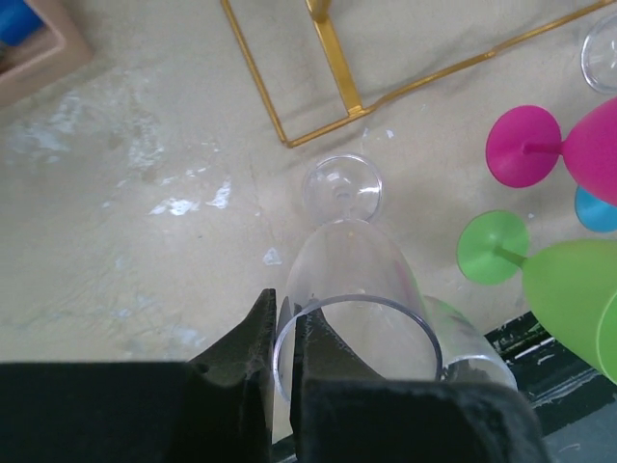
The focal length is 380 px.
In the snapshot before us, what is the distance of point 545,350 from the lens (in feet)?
1.309

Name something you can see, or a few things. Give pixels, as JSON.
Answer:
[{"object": "clear wine glass", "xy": [352, 280]}]

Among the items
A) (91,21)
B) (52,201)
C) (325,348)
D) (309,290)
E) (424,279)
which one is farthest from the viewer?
(424,279)

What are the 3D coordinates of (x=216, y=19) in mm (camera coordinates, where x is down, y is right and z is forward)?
(-170, -77, 294)

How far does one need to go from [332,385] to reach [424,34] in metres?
0.349

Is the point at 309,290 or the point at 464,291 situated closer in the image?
the point at 309,290

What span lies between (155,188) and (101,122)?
0.066 metres

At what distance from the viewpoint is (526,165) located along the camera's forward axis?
1.140 ft

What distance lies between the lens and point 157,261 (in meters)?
0.331

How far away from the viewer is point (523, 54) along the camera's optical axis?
0.329 meters

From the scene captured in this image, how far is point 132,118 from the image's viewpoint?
11.93 inches

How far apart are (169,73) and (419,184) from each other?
0.234 metres

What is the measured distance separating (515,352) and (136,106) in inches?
17.25

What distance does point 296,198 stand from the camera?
33.3 centimetres

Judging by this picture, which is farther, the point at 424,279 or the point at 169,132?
the point at 424,279

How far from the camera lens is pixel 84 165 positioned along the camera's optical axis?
12.07 inches

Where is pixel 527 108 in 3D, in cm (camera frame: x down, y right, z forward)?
(-11.5, 19.5, 33.8)

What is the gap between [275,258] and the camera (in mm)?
344
